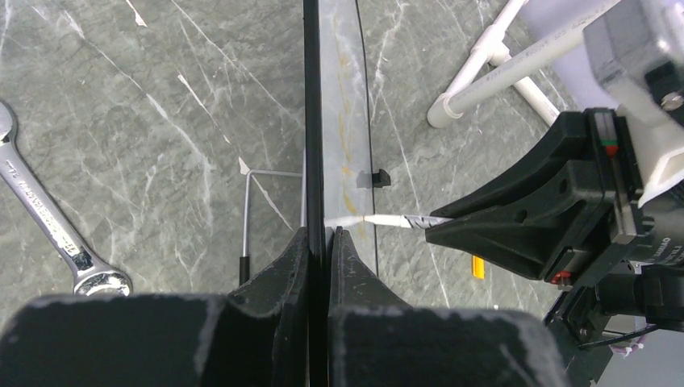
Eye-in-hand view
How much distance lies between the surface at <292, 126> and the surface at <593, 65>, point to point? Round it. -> 13 in
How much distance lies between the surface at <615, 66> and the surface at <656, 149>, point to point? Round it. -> 2 in
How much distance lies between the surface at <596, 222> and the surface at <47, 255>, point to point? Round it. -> 16 in
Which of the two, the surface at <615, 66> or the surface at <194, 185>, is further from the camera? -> the surface at <194, 185>
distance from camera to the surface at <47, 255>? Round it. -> 12 in
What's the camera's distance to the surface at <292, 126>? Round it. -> 16 in
